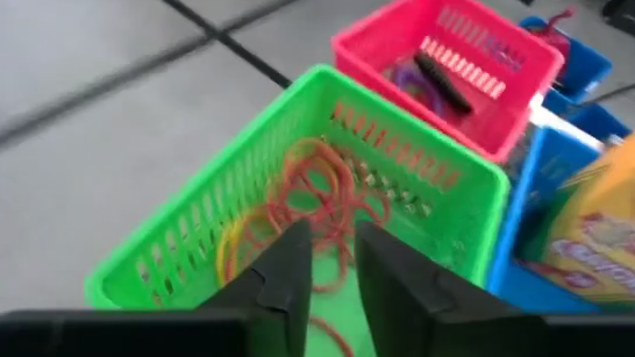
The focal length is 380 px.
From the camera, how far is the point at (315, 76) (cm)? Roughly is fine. 20
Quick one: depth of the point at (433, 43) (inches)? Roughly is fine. 13
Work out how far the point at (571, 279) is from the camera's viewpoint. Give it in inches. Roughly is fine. 9
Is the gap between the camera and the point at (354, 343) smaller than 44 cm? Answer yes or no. Yes.
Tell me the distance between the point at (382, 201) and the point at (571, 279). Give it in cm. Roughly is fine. 12
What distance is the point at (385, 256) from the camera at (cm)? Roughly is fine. 8
